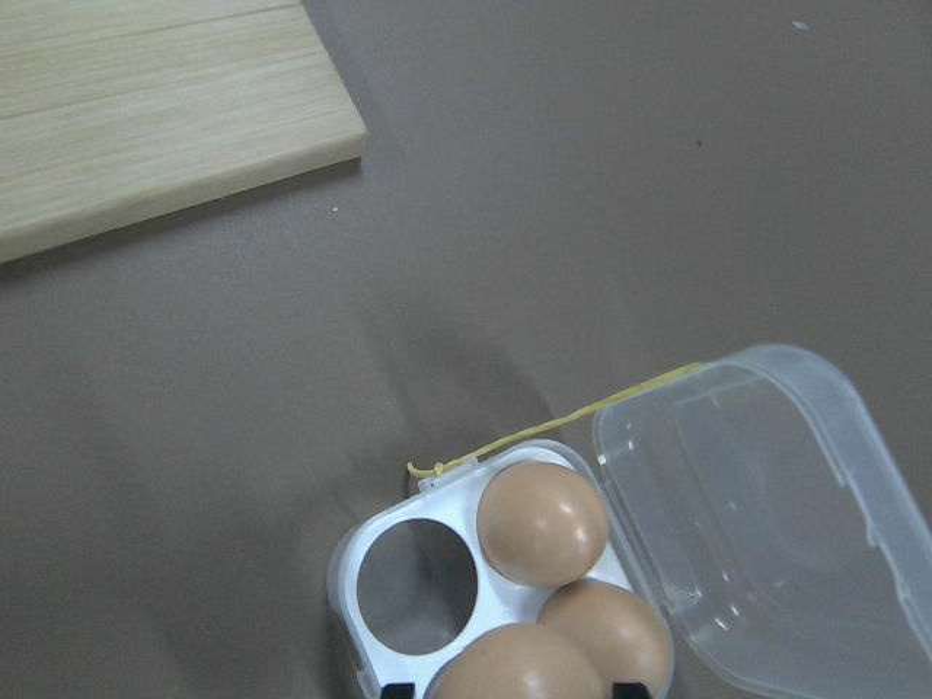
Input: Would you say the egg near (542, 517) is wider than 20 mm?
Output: Yes
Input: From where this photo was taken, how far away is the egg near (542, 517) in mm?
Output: Approx. 221 mm
